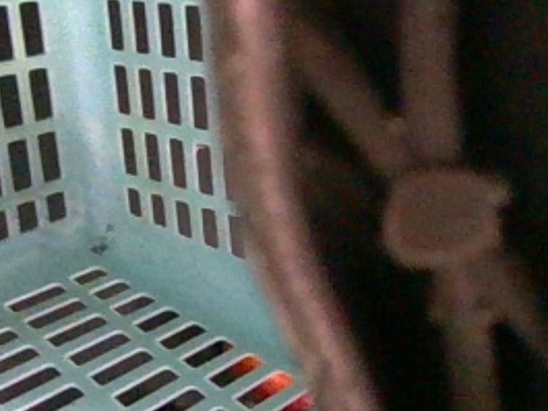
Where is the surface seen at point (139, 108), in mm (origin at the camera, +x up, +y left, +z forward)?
(38, 52, 329)

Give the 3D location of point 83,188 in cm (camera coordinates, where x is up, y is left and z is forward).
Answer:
(0.7, 8.1, 36.1)

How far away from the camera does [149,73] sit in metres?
0.319

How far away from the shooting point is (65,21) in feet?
1.104

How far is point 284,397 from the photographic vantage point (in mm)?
286

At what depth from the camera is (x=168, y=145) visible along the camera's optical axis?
32.3 centimetres

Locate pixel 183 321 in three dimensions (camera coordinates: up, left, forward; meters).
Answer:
(-0.045, 0.035, 0.331)

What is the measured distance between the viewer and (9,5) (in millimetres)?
324

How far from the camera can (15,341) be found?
322 millimetres

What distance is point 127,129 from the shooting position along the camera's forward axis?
0.337 m

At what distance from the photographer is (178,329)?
325 millimetres

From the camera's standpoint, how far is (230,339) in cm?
31.9
